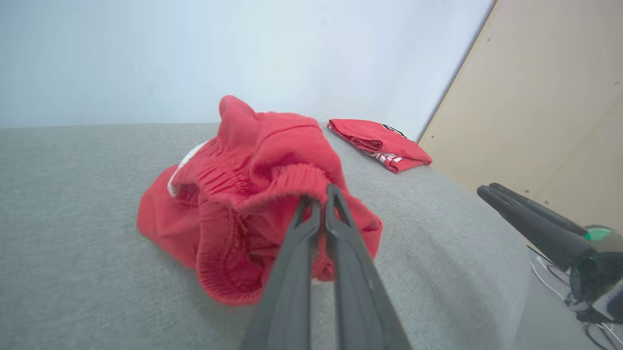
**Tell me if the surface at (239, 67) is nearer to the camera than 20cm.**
No

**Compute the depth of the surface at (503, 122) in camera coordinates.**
105.9cm

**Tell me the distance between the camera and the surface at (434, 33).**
89.7cm

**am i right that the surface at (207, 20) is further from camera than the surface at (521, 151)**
No

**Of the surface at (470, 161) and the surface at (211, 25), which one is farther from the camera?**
The surface at (470, 161)

